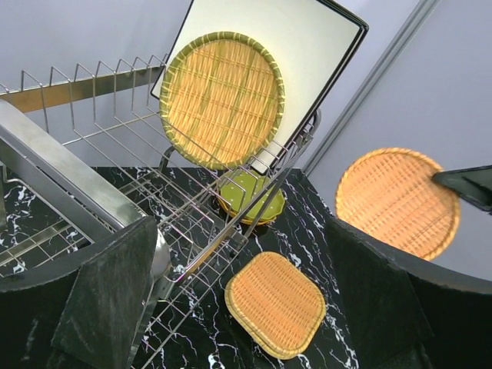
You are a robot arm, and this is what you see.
* **the wicker plate seen at x=223, y=98 span across (mm):** 176
* **the green-rimmed woven plate seen at x=233, y=194 depth value (mm):** 848
* **lens-to-wicker plate seen at x=223, y=98 distance (mm):** 406
